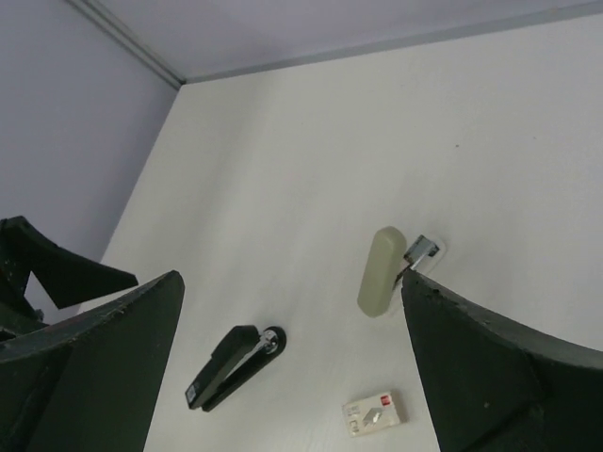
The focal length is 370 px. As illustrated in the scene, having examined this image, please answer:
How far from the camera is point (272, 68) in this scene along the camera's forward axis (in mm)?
717

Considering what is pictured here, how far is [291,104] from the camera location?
623 millimetres

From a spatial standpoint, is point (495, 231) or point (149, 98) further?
point (149, 98)

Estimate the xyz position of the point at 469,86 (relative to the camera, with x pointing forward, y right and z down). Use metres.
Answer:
(0.449, 0.206, -0.175)

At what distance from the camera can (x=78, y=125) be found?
76.0 centimetres

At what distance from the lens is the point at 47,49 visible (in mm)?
701

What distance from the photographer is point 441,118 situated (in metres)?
0.453

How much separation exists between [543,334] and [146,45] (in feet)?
3.091

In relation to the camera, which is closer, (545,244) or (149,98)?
(545,244)

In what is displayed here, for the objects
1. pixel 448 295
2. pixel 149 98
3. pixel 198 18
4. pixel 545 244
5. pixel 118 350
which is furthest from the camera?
pixel 149 98

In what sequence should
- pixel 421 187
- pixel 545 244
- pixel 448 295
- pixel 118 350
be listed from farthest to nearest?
pixel 421 187, pixel 545 244, pixel 448 295, pixel 118 350

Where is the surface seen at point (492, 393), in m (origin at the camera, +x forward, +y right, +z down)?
(0.082, 0.043, 0.037)

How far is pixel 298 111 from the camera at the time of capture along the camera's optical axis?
0.606m

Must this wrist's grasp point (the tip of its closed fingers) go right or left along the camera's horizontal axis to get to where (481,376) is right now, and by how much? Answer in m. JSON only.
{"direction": "right", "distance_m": 0.046}

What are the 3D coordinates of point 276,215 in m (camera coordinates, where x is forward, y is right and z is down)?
(0.544, -0.036, -0.021)

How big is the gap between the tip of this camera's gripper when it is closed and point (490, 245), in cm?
29.3

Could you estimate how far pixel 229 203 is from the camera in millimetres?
613

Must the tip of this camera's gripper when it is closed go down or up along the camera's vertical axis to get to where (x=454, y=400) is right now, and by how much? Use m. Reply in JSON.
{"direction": "down", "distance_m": 0.027}

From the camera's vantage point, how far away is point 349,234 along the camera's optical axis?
46.5cm

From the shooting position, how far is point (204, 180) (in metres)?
0.676

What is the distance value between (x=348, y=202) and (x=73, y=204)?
61.6 cm

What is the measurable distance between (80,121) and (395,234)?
2.401 feet

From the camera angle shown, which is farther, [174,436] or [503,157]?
[174,436]

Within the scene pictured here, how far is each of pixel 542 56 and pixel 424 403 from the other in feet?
1.306

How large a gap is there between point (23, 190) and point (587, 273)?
0.881m

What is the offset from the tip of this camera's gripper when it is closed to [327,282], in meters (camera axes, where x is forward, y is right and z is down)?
(0.307, 0.036, 0.046)

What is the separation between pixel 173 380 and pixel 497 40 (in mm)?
629
